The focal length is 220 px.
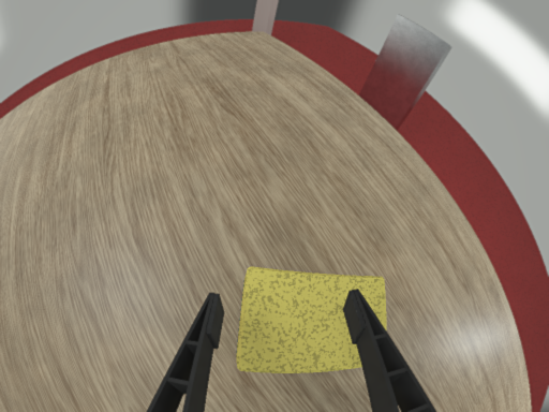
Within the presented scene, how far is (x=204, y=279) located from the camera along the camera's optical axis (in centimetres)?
15.9

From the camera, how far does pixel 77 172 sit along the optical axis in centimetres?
17.9

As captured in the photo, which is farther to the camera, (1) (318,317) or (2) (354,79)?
(2) (354,79)

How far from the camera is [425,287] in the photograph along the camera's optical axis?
18.8cm

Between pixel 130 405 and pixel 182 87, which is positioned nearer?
pixel 130 405

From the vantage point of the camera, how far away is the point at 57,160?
0.179 m

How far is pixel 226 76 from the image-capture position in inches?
12.36

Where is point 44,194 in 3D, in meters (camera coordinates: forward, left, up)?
(0.154, 0.276, 0.013)

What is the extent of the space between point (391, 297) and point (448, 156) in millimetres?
2632

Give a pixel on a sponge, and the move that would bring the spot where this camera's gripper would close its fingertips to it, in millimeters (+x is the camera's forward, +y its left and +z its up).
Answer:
[300, 321], offset (26, -12, -26)

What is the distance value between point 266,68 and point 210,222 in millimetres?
325

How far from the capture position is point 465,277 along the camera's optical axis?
0.204 m

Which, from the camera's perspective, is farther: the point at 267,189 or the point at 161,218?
the point at 267,189

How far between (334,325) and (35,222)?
1.032 ft

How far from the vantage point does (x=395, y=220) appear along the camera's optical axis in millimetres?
225

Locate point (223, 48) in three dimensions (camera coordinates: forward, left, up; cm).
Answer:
(38.3, 11.2, 34.7)

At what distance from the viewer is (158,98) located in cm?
26.1

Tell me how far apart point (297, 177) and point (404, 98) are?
1.576 m
